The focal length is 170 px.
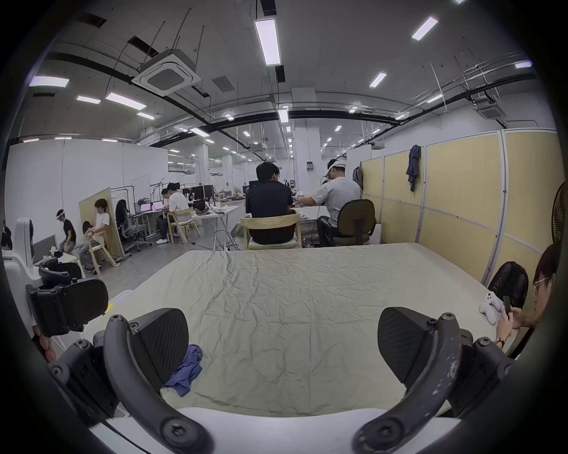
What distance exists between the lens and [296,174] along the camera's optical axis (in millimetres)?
6583

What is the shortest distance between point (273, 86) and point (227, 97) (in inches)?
83.82

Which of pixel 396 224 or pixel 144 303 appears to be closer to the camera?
pixel 144 303

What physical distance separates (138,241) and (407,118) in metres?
9.804

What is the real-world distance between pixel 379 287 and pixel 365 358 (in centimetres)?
40.3

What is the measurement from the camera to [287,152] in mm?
7113

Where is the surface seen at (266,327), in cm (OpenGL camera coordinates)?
(-6.3, -36.5, -54.0)

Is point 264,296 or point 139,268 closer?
point 264,296

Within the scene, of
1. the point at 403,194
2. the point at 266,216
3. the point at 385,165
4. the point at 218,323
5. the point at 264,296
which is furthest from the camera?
the point at 385,165

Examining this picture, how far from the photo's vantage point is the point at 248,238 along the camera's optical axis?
1.610 metres

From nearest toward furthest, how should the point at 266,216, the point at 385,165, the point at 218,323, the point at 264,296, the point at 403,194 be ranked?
the point at 218,323
the point at 264,296
the point at 266,216
the point at 403,194
the point at 385,165

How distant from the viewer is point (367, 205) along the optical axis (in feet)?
4.757

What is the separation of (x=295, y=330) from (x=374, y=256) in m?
0.769

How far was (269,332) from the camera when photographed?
1.700 feet

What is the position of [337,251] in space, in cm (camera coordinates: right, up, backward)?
(37.9, -17.3, -115.0)

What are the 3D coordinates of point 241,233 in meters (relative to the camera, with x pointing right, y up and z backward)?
(-0.590, -0.078, -2.254)

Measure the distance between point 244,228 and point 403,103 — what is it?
8.915 meters

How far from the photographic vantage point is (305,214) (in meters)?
2.502

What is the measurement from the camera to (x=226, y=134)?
661.1cm

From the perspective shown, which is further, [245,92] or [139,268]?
[245,92]

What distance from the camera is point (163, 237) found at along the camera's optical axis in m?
3.095

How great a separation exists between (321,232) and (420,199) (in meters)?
1.275

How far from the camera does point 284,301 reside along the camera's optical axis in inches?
26.71
